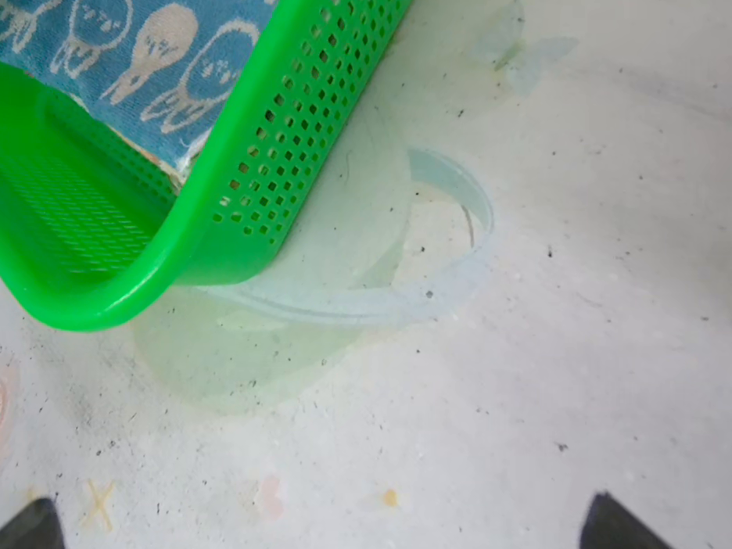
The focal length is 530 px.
please estimate depth for the surface at (145, 463)
I need it in inches. Return JSON.
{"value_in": 11.2}

Calculate the distance from the surface at (416, 172) to the surface at (374, 148). I need it in inches. Return JSON.
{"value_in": 1.1}

is the surface at (663, 120) more distant from the lens than the surface at (362, 371)
Return JSON.
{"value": false}

Depth ordering question: the surface at (416, 172) in front of the surface at (617, 177) relative to the camera? Return JSON.
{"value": false}

Tell me the distance from the viewpoint to the surface at (374, 148). I need it in inches. Return JSON.
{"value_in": 10.2}

